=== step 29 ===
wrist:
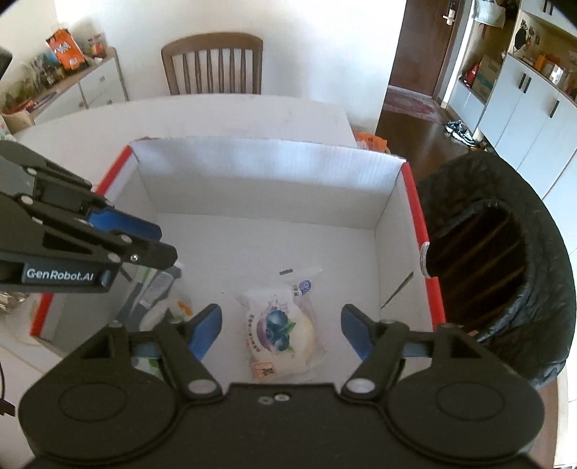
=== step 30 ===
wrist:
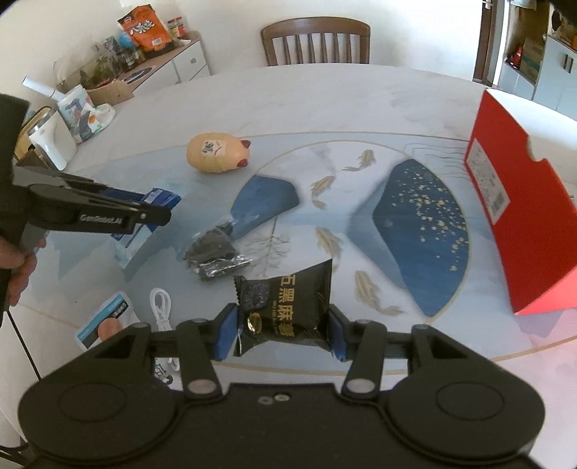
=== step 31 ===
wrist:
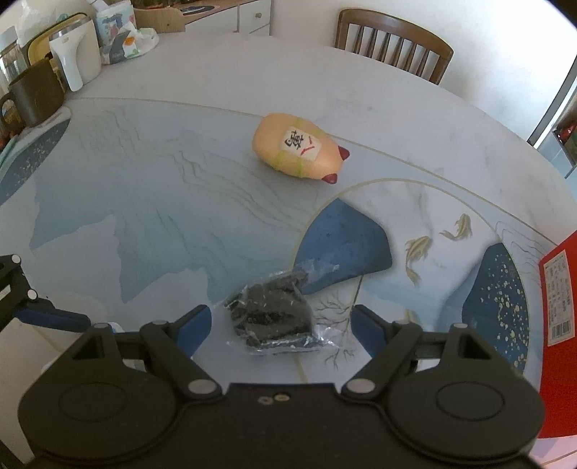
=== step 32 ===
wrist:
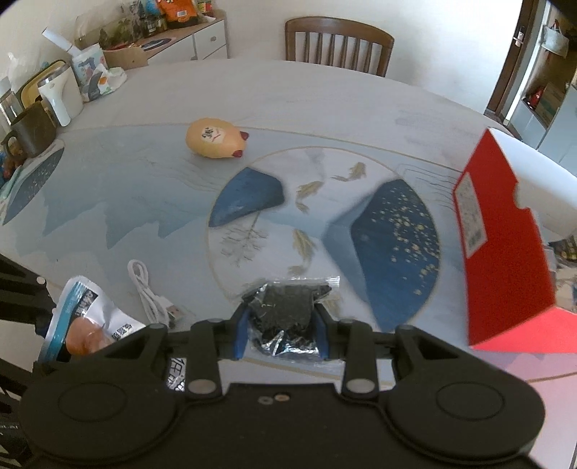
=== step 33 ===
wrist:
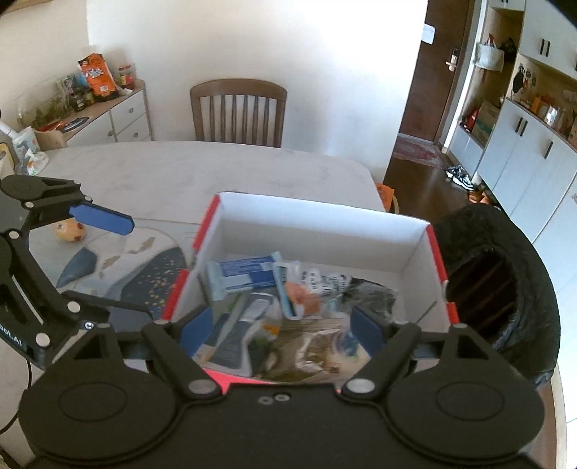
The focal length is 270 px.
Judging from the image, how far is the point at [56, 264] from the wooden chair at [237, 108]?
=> roughly 1.058 m
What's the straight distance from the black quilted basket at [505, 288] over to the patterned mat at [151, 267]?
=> Best guess: 0.721 m.
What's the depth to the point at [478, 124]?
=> About 1.813 m from the camera.
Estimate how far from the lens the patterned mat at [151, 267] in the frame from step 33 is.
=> 0.371 m.
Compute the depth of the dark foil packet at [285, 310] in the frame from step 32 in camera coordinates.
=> About 0.129 m.
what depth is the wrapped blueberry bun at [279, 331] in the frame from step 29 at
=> I'd say 0.195 m.
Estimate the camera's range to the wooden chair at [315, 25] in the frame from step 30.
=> Looks like 0.802 m.
